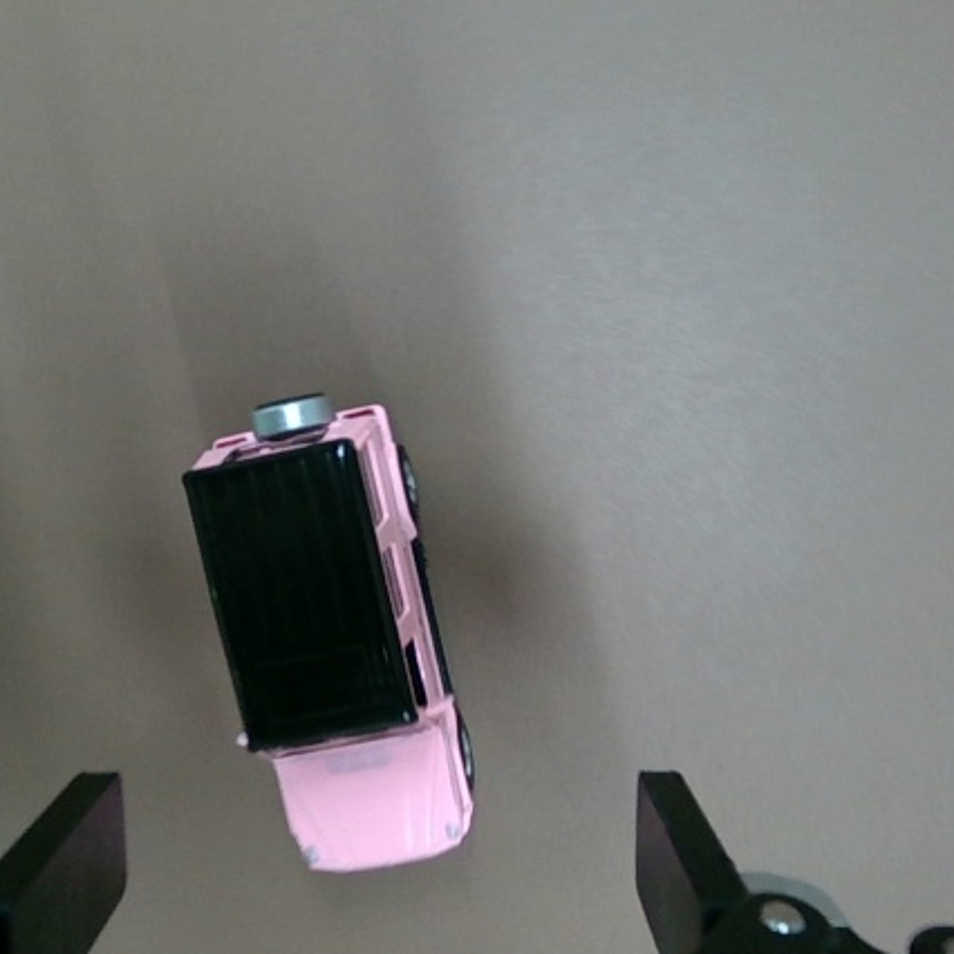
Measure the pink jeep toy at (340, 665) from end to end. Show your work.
Actual span ≈ 12.7 cm
Endpoints: (281, 402), (386, 865)
Apparent span = √((386 - 281)² + (865 - 402)²) = 475 px
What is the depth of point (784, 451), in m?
0.24
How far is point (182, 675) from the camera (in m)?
0.26
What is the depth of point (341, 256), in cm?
24.5
